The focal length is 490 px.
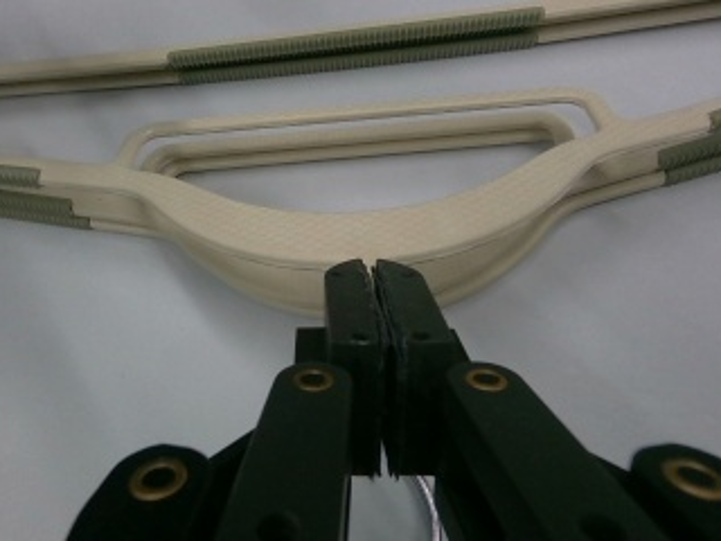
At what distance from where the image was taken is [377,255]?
4.15 inches

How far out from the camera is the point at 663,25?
20.3 cm

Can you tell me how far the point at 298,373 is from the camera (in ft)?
0.231

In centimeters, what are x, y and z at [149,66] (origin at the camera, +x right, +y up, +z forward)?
(-9.0, 8.7, 20.2)

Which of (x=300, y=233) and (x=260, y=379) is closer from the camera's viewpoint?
(x=300, y=233)

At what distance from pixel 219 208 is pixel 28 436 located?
0.096 m

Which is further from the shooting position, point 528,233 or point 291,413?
point 528,233

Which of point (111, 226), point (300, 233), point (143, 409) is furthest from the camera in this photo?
point (111, 226)

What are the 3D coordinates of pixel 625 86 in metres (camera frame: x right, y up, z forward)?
(0.099, 0.069, 0.190)

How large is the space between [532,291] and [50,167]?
6.14 inches

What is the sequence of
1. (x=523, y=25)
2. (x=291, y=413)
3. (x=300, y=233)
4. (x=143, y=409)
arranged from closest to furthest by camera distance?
(x=291, y=413) < (x=300, y=233) < (x=143, y=409) < (x=523, y=25)

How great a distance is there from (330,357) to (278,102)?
0.485 feet

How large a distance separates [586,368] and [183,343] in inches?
4.73

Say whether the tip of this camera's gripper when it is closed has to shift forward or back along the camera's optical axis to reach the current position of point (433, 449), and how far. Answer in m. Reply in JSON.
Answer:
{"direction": "back", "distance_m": 0.034}

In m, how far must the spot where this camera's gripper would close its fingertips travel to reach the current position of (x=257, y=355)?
0.052

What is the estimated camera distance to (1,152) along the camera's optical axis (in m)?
0.193

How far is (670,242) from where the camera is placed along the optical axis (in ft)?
0.523

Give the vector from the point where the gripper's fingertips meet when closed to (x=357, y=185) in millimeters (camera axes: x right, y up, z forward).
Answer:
(-2, 37, 63)

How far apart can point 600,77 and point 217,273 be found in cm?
16.1

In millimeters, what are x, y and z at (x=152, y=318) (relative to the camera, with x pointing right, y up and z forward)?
(-68, -16, 156)

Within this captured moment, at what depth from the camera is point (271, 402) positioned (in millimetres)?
64

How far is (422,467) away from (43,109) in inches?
8.61

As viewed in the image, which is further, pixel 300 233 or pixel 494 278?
pixel 494 278

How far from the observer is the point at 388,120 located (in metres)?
0.189

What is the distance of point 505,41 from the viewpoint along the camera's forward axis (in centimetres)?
20.1

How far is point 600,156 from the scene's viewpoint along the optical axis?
130mm

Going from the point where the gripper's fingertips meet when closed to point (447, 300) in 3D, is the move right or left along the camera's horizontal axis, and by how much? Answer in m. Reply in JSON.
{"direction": "right", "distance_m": 0.025}
